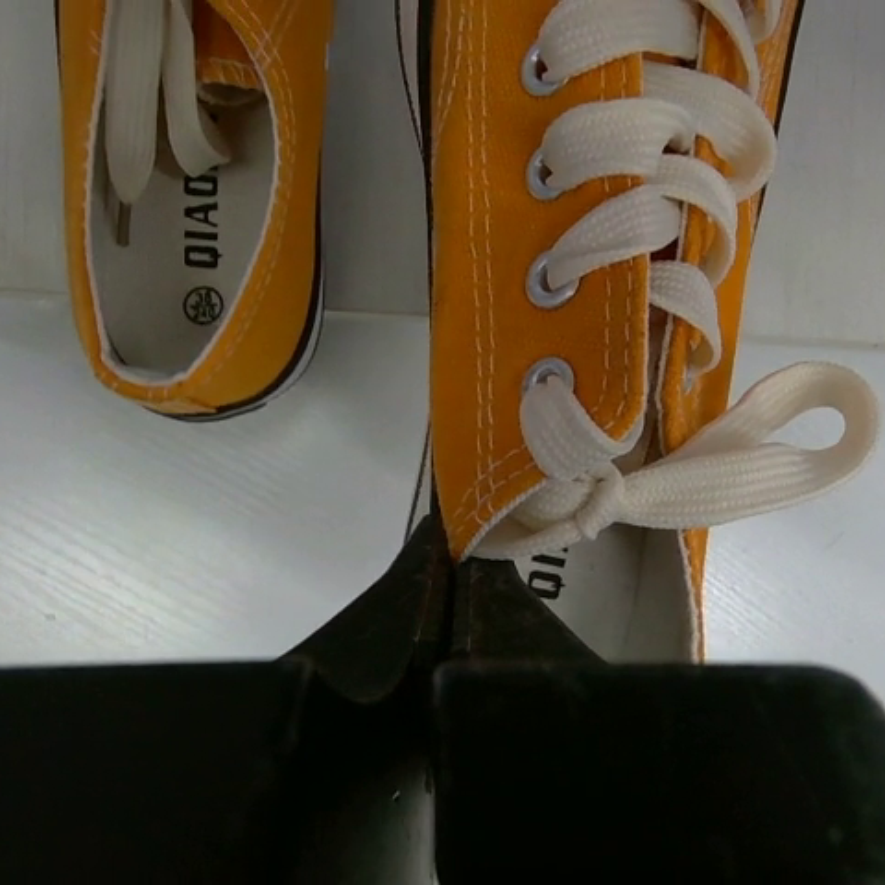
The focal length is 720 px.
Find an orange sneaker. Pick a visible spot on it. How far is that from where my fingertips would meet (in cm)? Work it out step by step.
Where the fingertips would meet: pixel (461, 531), depth ≈ 14.9 cm
Orange sneaker: pixel (192, 100), depth ≈ 16.8 cm
Ahead = object depth − fingertip depth = 16.8 − 14.9 = 1.9 cm
Right of the fingertips ≈ -6.4 cm
Down from the fingertips ≈ -9.9 cm
Total distance = √(ahead² + right² + down²) = √(1.9² + (-6.4)² + (-9.9)²) = 11.9 cm
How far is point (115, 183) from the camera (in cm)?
17.0
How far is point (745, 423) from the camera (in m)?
0.13
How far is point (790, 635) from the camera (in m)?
0.34
